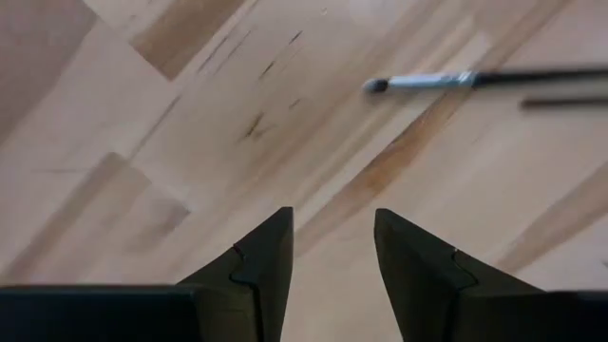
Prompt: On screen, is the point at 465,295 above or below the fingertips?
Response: below

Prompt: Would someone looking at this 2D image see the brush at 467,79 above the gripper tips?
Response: yes

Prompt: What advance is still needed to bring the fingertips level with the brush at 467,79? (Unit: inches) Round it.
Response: 2

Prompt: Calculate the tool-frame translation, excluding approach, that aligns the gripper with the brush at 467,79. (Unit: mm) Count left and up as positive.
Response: -65, 48

